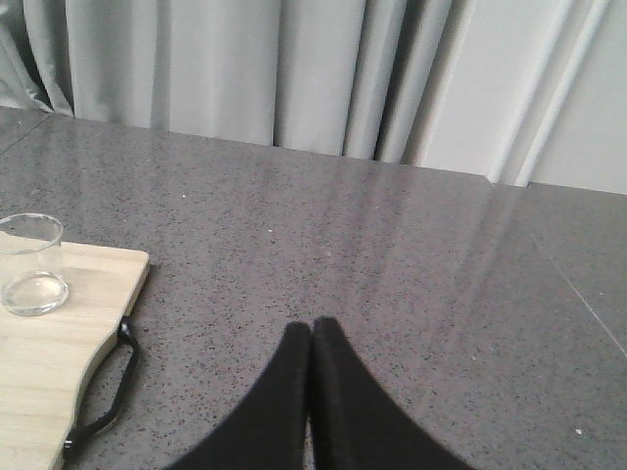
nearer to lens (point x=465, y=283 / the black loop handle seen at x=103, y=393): the black loop handle seen at x=103, y=393
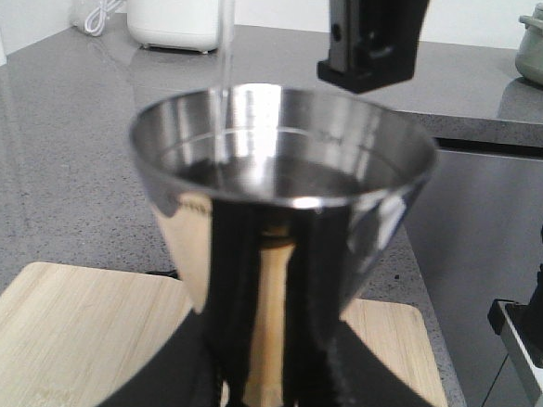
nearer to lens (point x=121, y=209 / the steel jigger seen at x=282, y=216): the steel jigger seen at x=282, y=216
